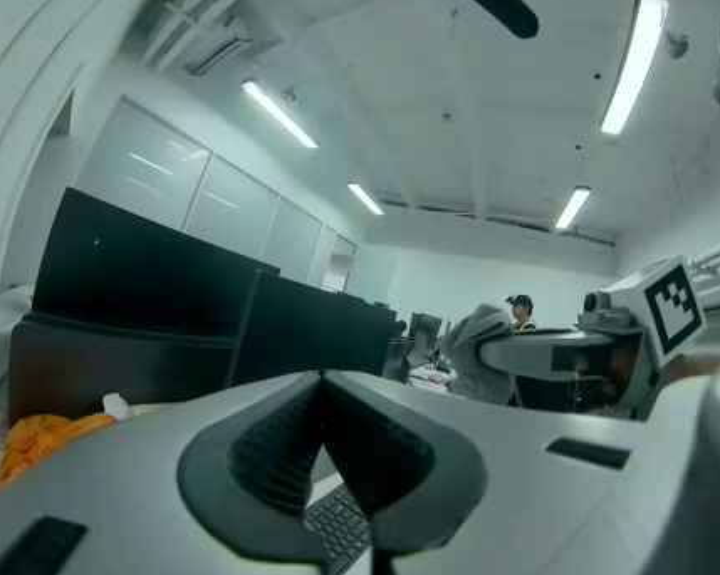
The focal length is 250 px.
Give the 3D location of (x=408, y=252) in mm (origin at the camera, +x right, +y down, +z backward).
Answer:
(1048, -739, -5426)

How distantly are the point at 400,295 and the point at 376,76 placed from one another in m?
3.972

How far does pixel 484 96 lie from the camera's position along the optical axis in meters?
2.224

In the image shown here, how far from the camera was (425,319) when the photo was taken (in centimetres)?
160.9

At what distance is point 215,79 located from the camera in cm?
207.6

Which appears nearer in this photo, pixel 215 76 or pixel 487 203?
pixel 215 76

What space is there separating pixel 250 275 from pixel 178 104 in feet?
8.895

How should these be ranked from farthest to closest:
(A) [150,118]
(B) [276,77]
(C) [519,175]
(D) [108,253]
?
1. (C) [519,175]
2. (B) [276,77]
3. (A) [150,118]
4. (D) [108,253]

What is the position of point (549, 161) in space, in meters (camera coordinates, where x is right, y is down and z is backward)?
(2.668, -1.608, -2.904)

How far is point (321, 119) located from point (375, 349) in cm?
374.0

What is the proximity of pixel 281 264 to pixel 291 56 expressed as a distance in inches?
113.39

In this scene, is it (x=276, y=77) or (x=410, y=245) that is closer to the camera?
(x=276, y=77)

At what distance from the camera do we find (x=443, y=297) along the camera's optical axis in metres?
5.034

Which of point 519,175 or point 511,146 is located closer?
point 511,146

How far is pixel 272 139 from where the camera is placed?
10.086 feet

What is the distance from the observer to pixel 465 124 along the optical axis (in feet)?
8.415

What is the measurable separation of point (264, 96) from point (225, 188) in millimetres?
1236

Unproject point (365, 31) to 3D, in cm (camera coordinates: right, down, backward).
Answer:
(15.0, -240.6, -171.6)

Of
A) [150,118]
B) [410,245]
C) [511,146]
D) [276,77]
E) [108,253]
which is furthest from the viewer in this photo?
[410,245]

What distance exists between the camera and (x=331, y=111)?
304.8cm

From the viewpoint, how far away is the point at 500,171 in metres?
3.507

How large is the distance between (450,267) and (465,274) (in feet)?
1.063

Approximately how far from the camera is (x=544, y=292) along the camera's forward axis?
4425 millimetres
